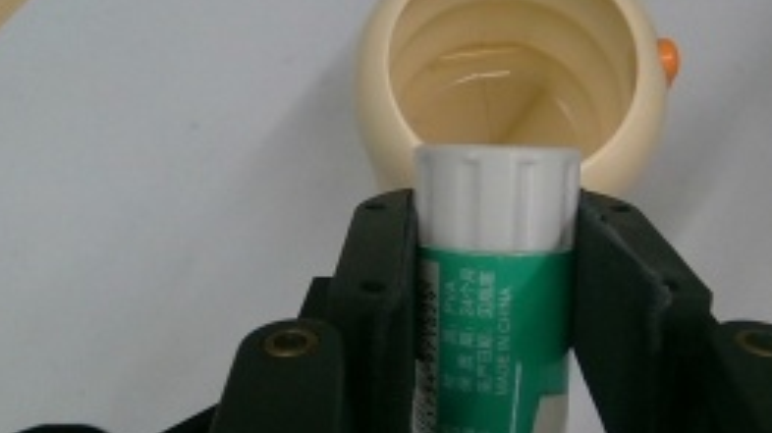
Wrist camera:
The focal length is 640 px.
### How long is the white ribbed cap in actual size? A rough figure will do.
24 millimetres

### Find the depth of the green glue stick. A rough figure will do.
91 millimetres

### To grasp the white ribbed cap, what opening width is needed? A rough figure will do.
15 millimetres

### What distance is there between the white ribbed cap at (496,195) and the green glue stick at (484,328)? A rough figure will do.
19 millimetres

